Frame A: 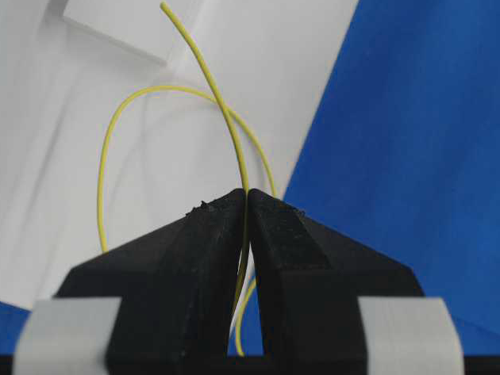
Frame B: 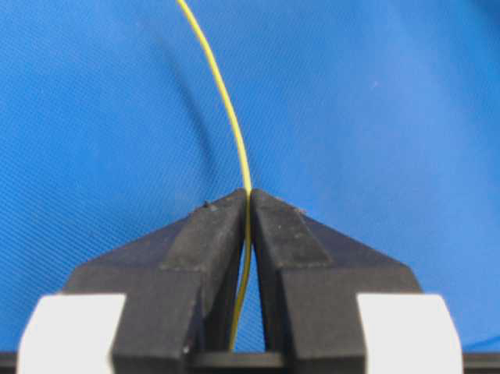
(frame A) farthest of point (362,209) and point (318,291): point (362,209)
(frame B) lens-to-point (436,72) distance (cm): 19.6
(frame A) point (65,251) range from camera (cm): 26.7
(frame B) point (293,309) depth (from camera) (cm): 6.9
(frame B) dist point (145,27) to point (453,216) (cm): 13.0
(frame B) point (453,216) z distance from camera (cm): 17.9
